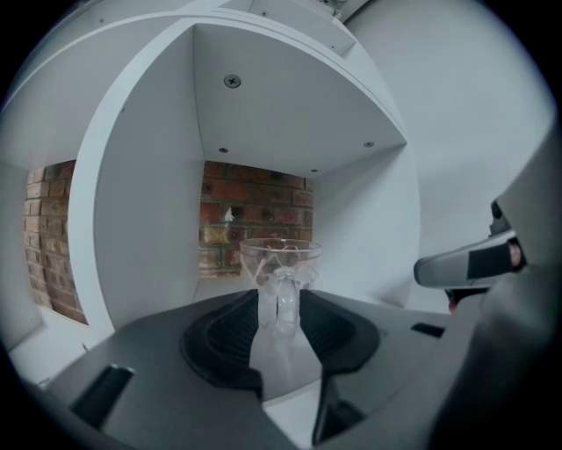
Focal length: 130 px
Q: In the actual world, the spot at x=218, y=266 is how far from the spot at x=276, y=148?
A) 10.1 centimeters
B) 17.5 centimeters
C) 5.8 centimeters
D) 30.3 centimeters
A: D) 30.3 centimeters
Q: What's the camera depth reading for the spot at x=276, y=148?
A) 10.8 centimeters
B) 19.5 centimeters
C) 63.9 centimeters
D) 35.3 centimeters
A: B) 19.5 centimeters
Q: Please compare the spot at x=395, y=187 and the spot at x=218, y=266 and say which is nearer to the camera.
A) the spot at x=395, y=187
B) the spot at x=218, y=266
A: A) the spot at x=395, y=187
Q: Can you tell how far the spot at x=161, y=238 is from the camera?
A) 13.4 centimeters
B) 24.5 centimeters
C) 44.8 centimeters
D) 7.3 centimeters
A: D) 7.3 centimeters
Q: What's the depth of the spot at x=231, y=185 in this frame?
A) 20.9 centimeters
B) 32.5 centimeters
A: B) 32.5 centimeters
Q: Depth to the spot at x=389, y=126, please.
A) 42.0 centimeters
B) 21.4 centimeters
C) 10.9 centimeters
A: C) 10.9 centimeters
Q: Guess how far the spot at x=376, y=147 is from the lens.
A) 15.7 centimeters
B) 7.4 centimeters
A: A) 15.7 centimeters
